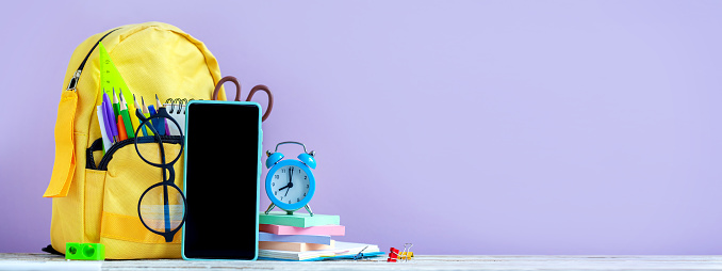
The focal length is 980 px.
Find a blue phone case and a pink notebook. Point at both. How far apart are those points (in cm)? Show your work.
Blue phone case: pixel (258, 177), depth ≈ 102.3 cm
Pink notebook: pixel (304, 229), depth ≈ 104.1 cm
Gap in the image plane ≈ 7.3 cm
Depth gap = 104.1 − 102.3 = 1.8 cm
Distance = √(gap in the image plane² + depth gap²) = √(7.3² + 1.8²) = 7.5 cm
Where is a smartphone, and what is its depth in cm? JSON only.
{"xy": [222, 179], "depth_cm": 101.9}
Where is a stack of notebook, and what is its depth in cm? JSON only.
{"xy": [306, 238], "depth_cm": 103.7}
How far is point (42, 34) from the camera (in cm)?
121.7
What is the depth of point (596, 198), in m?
1.24
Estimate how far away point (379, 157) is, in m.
1.23
